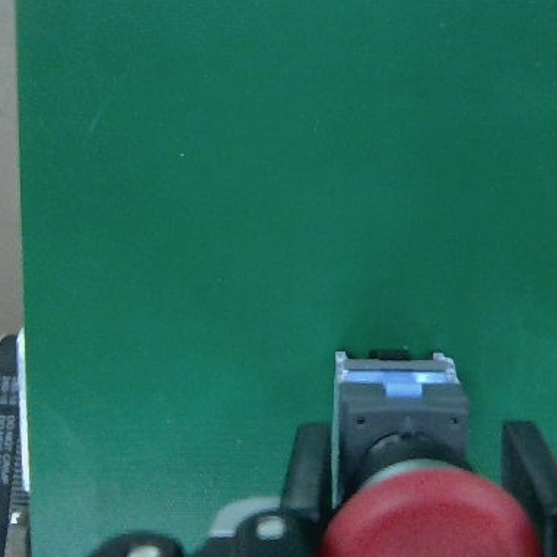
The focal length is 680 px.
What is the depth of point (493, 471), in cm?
18.6
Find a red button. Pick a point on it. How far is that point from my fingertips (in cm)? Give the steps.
Where the fingertips would meet: pixel (415, 461), depth ≈ 16.0 cm
Red button: pixel (426, 516), depth ≈ 12.4 cm
Forward = object depth - fingertip depth = 12.4 - 16.0 = -3.6 cm
Right of the fingertips ≈ -0.1 cm
Down from the fingertips ≈ -0.3 cm
Distance = √(forward² + right² + down²) = √((-3.6)² + (-0.1)² + (-0.3)²) = 3.6 cm
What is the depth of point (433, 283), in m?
0.178
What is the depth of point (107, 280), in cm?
17.8
